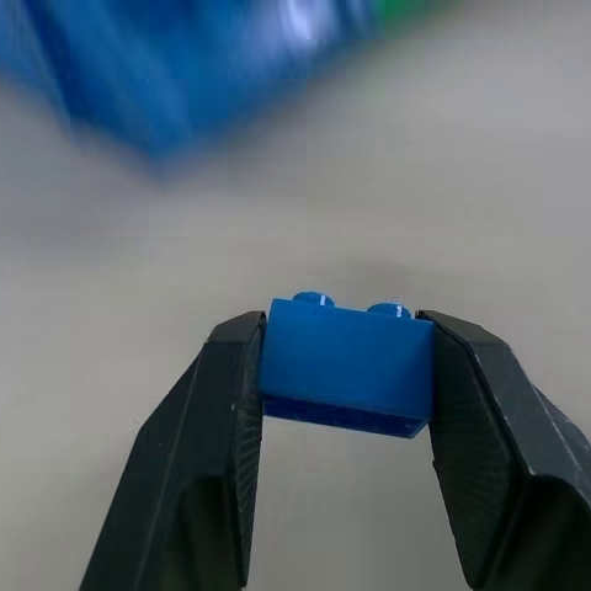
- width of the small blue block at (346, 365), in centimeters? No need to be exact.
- roughly 2 cm
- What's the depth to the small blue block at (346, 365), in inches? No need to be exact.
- roughly 3 in
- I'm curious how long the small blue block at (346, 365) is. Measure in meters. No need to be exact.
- roughly 0.03 m
